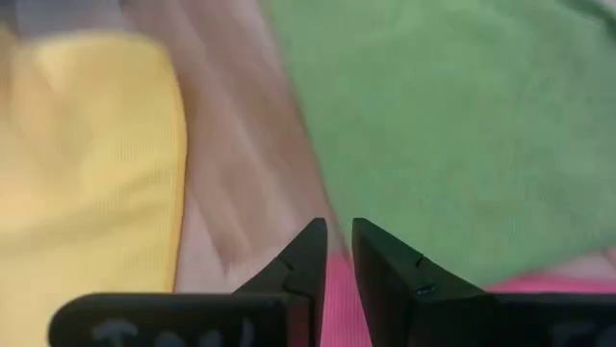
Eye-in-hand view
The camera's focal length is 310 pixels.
**Question:** In the actual world, point <407, 178> is how far from point <320, 40>?
A. 0.118 metres B. 0.034 metres C. 0.219 metres D. 0.063 metres
**Answer:** A.

**Question:** Checking: how far is point <550, 135> from point <469, 142>?
A. 0.021 metres B. 0.041 metres
**Answer:** B.

**Question:** Which is closer: point <98, 20>, point <407, 178>?
A. point <407, 178> B. point <98, 20>
**Answer:** A.

**Question:** Is point <469, 142> nearer to the camera than point <115, 15>, or the other way round?
A. point <469, 142> B. point <115, 15>
**Answer:** A.

**Question:** Can you tell if point <110, 23> is closer to the camera than point <320, 40>?
A. No B. Yes
**Answer:** A.

**Question:** What's the z-distance of point <550, 135> from the camera?
A. 0.355 metres B. 0.164 metres C. 0.770 metres D. 0.076 metres
**Answer:** B.

